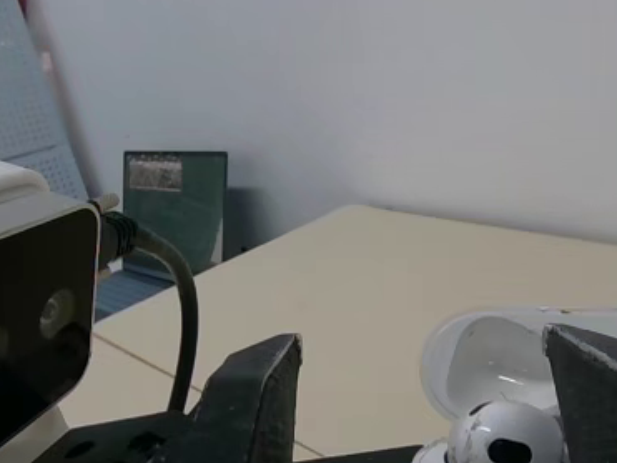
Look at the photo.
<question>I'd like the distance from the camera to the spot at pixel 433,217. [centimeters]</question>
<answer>79.9 centimeters</answer>
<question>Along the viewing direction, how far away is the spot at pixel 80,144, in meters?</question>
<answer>1.299 meters</answer>
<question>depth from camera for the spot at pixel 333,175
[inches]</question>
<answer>34.8 inches</answer>
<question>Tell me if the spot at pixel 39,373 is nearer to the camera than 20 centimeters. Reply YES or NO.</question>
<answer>YES</answer>
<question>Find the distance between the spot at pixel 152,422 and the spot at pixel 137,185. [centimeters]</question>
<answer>101.0 centimeters</answer>
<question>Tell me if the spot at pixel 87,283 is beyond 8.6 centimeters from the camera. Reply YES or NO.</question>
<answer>YES</answer>
